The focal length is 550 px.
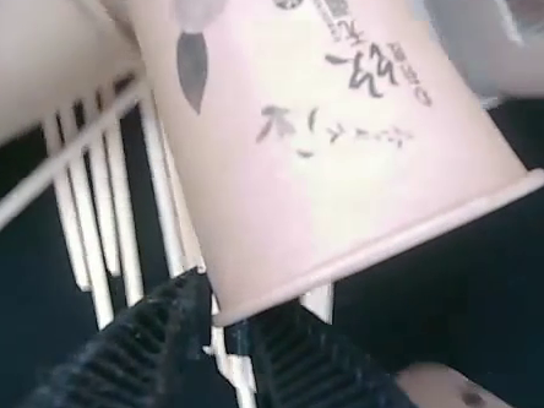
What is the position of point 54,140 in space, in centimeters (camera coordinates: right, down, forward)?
(-8.2, -2.4, 21.0)

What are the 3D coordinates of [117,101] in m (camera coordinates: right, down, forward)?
(-0.059, -0.039, 0.211)

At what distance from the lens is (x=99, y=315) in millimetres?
223

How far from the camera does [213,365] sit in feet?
0.77

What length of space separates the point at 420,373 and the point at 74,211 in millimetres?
161

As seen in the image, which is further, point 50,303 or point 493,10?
point 50,303

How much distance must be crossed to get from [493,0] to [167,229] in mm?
141

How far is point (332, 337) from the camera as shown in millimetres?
107

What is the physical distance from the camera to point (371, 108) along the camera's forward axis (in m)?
0.10

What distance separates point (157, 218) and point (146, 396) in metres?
0.13

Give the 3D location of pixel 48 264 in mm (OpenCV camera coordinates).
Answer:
(-88, 24, 217)

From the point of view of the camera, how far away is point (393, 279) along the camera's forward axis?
0.24 metres

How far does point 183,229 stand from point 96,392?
131 mm

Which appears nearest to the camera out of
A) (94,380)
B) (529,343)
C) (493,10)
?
(94,380)

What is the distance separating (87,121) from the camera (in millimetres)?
210

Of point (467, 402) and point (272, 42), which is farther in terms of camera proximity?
point (467, 402)

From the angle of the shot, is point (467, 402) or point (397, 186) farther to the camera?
point (467, 402)

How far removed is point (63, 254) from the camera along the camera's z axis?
0.714 feet

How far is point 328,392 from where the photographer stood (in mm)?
93

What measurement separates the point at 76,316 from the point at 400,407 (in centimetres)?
16.6

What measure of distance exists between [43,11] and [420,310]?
18.7 cm

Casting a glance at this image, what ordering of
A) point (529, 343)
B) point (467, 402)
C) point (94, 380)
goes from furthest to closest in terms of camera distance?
1. point (529, 343)
2. point (467, 402)
3. point (94, 380)

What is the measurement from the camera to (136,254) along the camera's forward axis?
222mm
